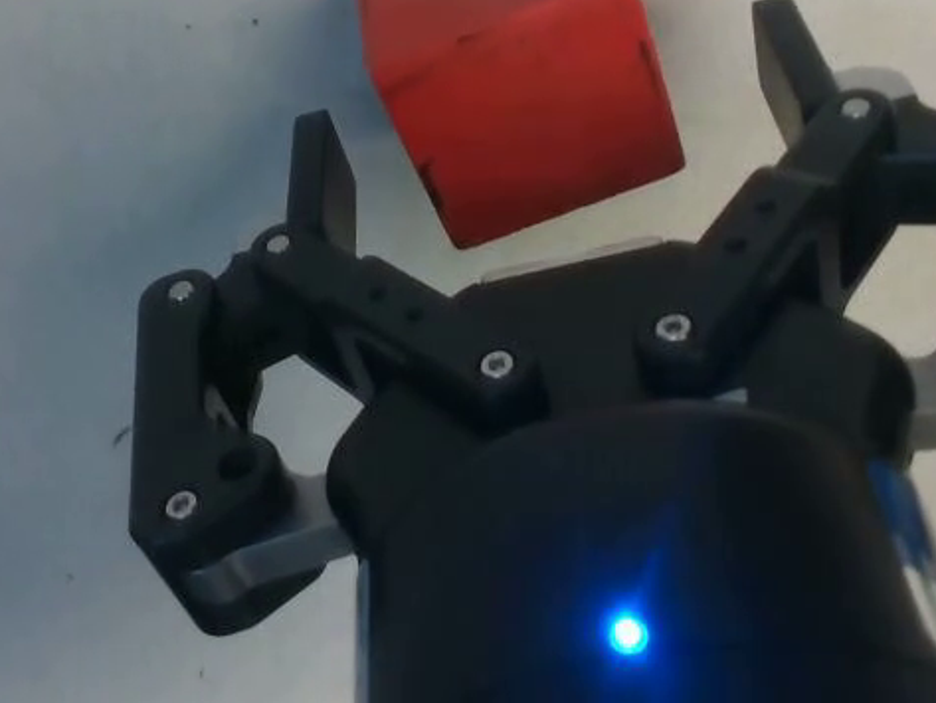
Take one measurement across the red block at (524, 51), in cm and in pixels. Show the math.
Physical size ≈ 4.8 cm
Edge pixels: (387, 105), (641, 6)
Apparent size = √((641 - 387)² + (105 - 6)²) = 273 px
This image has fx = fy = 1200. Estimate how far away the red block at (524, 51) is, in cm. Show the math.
Depth = focal length · physical size / apparent size = 1200 · 4.8 / 273 = 21.1 cm
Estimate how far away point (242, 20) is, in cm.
26.1
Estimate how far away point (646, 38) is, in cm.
21.5
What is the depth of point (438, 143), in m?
0.225
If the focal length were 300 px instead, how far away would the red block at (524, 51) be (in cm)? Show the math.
Depth = focal length · physical size / apparent size = 300 · 4.8 / 273 = 5.3 cm
